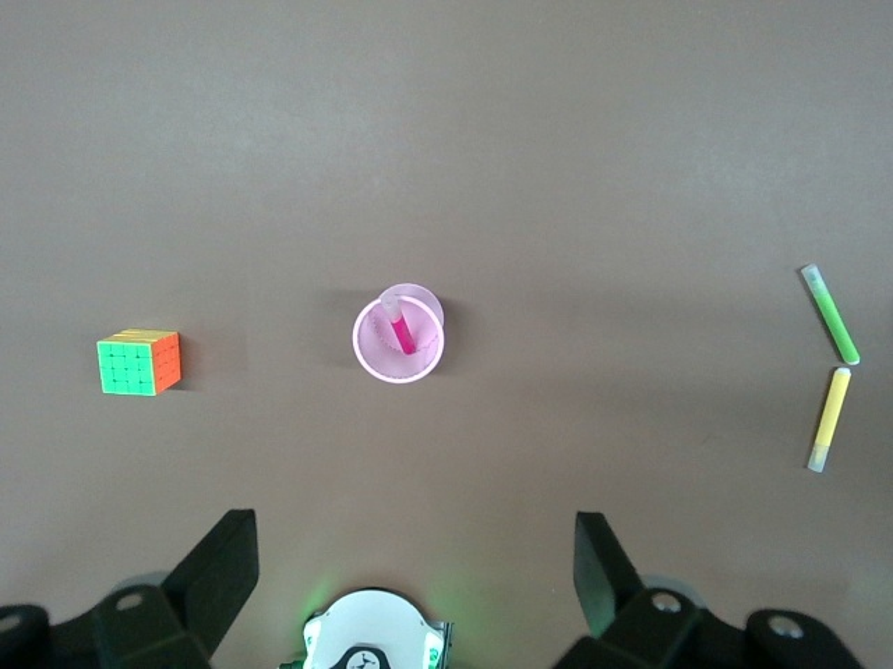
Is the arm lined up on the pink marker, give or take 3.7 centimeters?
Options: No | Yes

No

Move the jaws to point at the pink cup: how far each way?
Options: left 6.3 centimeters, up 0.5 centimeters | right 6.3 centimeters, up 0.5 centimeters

left 6.3 centimeters, up 0.5 centimeters

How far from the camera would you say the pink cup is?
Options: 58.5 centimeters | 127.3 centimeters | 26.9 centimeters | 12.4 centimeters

58.5 centimeters

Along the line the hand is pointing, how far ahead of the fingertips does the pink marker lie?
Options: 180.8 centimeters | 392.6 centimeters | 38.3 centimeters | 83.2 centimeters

38.3 centimeters

